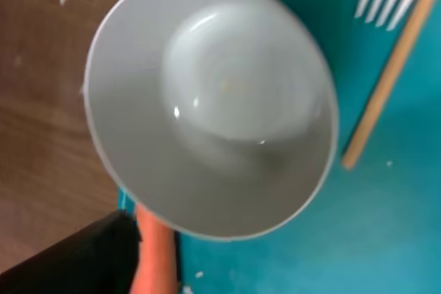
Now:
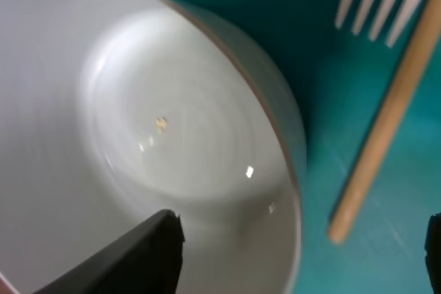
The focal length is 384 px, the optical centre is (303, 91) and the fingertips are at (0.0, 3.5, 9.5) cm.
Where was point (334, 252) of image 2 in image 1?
[346, 175]
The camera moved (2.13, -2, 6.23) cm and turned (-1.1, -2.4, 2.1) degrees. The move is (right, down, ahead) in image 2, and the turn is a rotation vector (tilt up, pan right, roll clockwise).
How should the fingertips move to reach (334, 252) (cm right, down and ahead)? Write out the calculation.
In image 1: (346, 175)
Lens distortion: small
With the camera's turn undone = (346, 175) rotated by (1.1, 2.4, -2.1) degrees = (365, 166)
Parallax in y = 166 − 252 = -86 px
Pixels from centre = 166 − 91 = 75 px
Depth = (focal length × move down − pixels from centre × move ahead) / parallax = (384 × (-2) − 75 × 6.23) / (-86) = (-768 − 467.25) / (-86) = -1235.25 / (-86) = 14.4 cm
Right of the camera = (x − centre x) × depth / focal length = (334 − 303) × 14.4 / 384 = 1.2 cm
Down from the camera = (y − centre y) × depth / focal length = (252 − 91) × 14.4 / 384 = 6.0 cm
Offset = (right, down, depth) − fingertips = (1.2, 6.0, 14.4) − (0.0, 3.5, 9.5) = (1.2, 2.5, 4.9) cm
Is that point where the fingertips would close? no
